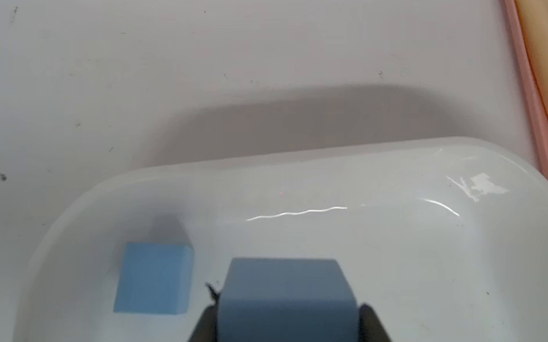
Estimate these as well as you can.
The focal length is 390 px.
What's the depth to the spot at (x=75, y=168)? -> 24.7 cm
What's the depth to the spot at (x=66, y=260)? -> 18.3 cm
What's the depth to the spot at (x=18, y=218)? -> 23.9 cm
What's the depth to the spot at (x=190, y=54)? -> 27.0 cm
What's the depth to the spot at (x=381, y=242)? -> 24.2 cm
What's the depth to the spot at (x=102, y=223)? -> 19.5 cm
